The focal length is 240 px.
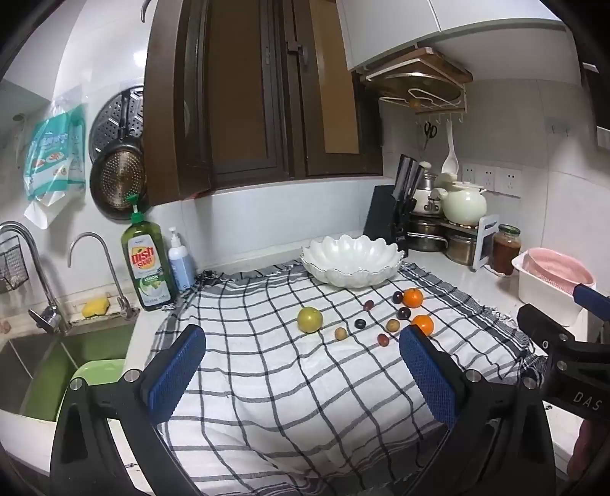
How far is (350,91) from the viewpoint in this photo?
74.9cm

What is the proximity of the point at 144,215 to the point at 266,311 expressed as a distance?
1.403 feet

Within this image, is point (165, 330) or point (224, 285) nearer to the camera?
point (165, 330)

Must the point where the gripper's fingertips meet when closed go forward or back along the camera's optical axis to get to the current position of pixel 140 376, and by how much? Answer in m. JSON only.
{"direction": "back", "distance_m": 0.067}

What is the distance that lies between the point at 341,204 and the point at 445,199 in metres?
0.355

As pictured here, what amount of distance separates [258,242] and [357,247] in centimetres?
31.1

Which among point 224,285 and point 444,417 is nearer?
point 444,417

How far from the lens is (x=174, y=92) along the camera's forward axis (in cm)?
26.9

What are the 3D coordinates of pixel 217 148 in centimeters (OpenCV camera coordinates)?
(-28.9, -37.7, 69.9)

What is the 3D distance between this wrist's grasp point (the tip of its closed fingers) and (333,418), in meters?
0.214

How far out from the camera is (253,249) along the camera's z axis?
71.1 centimetres

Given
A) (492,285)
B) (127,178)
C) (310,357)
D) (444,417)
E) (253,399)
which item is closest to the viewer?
(444,417)

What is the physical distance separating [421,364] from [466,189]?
0.685 metres

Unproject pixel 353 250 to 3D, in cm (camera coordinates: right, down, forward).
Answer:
(16.4, -2.9, 73.1)

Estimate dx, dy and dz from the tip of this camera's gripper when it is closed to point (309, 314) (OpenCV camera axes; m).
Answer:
(0.012, 0.065, 0.287)

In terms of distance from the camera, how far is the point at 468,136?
614 mm

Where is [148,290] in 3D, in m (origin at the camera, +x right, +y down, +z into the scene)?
(-0.385, 0.077, 0.493)

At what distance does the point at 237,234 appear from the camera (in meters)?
0.674

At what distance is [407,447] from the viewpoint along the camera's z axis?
19.6 centimetres

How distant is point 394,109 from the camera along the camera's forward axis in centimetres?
74.3

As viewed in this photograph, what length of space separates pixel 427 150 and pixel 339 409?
875 mm

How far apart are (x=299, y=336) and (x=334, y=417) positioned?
18.3 centimetres

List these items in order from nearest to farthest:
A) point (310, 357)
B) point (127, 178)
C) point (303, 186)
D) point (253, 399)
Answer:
point (253, 399) → point (310, 357) → point (127, 178) → point (303, 186)

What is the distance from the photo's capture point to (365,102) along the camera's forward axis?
30.14 inches

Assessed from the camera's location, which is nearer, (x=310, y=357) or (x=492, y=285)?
(x=310, y=357)

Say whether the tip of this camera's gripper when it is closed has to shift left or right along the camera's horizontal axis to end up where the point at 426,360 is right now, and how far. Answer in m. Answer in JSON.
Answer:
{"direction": "right", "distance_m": 0.052}

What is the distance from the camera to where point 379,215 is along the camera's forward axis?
0.704 m
